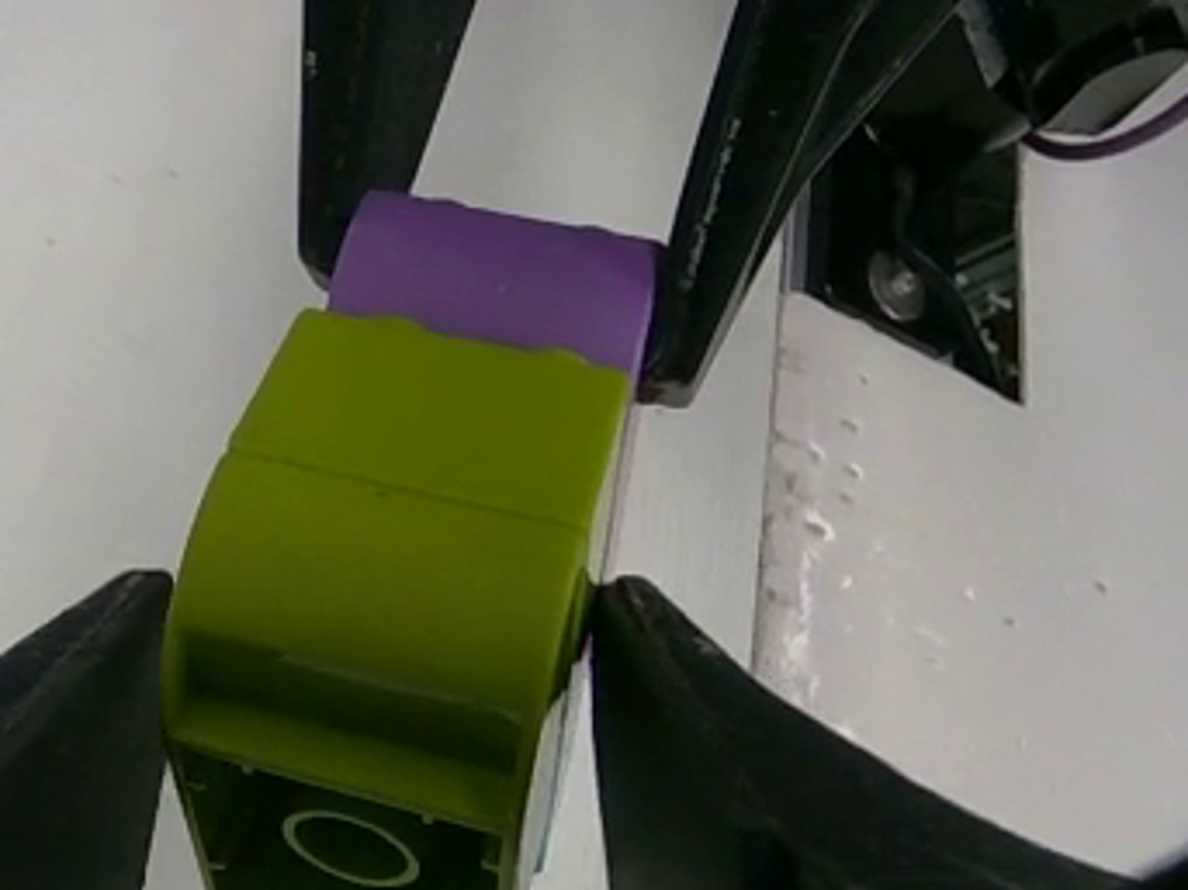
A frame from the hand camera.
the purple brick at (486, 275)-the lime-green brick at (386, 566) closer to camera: lime-green brick
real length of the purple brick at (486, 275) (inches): 1.2
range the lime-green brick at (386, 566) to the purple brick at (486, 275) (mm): 36
